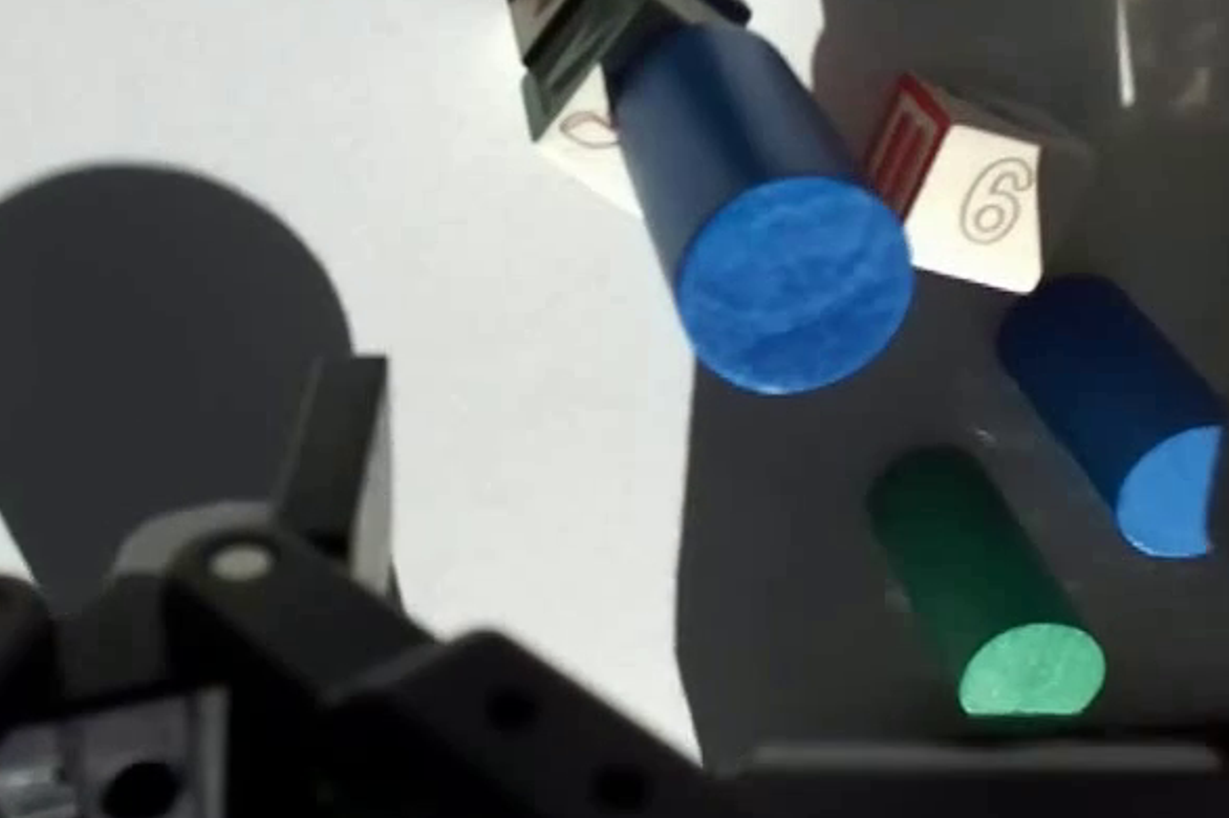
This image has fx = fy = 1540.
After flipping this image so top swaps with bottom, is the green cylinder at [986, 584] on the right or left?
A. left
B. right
B
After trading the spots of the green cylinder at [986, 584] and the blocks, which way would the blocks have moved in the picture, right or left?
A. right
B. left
A
